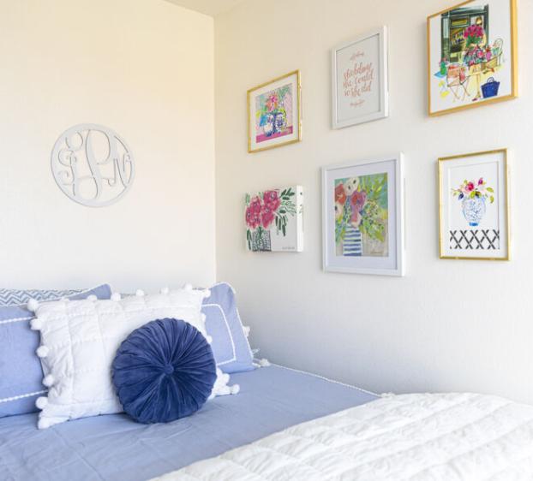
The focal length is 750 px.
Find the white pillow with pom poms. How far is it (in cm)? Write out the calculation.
Position in the image: (97, 347)
Edge pixels: (37, 400), (208, 291)
Span in the image = √((208 - 37)² + (400 - 291)²) = 203 px
Real span ≈ 72.7 cm
Distance from the camera = focal length × real span / span in the image = 750 × 72.7 / 203 = 268.6 cm
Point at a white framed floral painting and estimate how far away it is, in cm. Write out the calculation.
Position in the image: (364, 216)
Edge pixels: (362, 273), (365, 160)
Span in the image = √((365 - 362)² + (273 - 160)²) = 113 px
Real span ≈ 47.1 cm
Distance from the camera = focal length × real span / span in the image = 750 × 47.1 / 113 = 312.6 cm
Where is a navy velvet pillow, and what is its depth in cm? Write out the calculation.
Position in the image: (164, 371)
Edge pixels: (128, 413), (198, 330)
Span in the image = √((198 - 128)² + (413 - 330)²) = 109 px
Real span ≈ 38.4 cm
Distance from the camera = focal length × real span / span in the image = 750 × 38.4 / 109 = 264.2 cm
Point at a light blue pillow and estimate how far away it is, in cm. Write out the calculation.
Position in the image: (226, 330)
Edge pixels: (215, 285), (237, 371)
Span in the image = √((237 - 215)² + (371 - 285)²) = 89 px
Real span ≈ 38.2 cm
Distance from the camera = focal length × real span / span in the image = 750 × 38.2 / 89 = 321.9 cm
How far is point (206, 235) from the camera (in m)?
4.031
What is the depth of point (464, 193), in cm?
278.7
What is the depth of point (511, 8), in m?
2.652
